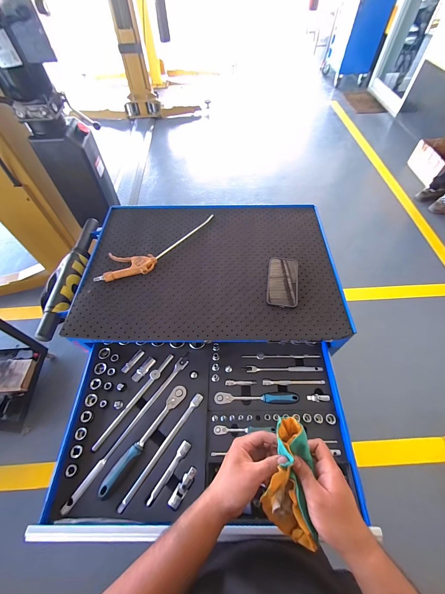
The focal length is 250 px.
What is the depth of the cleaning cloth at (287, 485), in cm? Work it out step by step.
Endpoints: (288, 416), (294, 541)
Physical size ≈ 18.6 cm
Size in pixels = √((294 - 288)² + (541 - 416)²) = 125 px
Depth = focal length × physical size / size in pixels = 250 × 18.6 / 125 = 37.2 cm
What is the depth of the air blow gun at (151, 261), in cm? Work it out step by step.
Endpoints: (93, 280), (213, 214)
Physical size ≈ 39.8 cm
Size in pixels = √((213 - 93)² + (280 - 214)²) = 137 px
Depth = focal length × physical size / size in pixels = 250 × 39.8 / 137 = 72.6 cm
